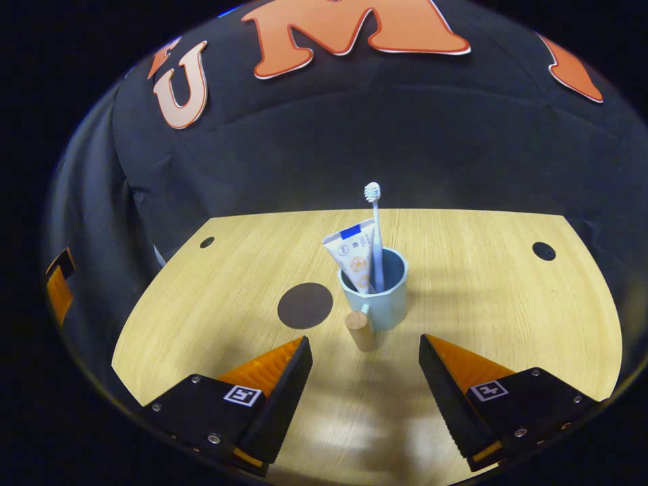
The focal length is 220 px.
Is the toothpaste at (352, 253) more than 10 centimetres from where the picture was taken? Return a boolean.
true
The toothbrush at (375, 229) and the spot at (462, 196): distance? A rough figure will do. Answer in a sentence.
From the toothbrush at (375, 229) to the spot at (462, 196) it is 30 centimetres.
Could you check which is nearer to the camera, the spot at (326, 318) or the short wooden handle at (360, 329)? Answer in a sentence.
Of the spot at (326, 318) and the short wooden handle at (360, 329), the camera is closer to the short wooden handle at (360, 329).
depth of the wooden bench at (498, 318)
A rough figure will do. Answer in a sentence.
The camera is separated from the wooden bench at (498, 318) by 20 centimetres.
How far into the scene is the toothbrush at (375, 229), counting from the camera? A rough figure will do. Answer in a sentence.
The toothbrush at (375, 229) has a depth from the camera of 20 centimetres.
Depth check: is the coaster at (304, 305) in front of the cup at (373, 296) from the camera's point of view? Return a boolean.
false
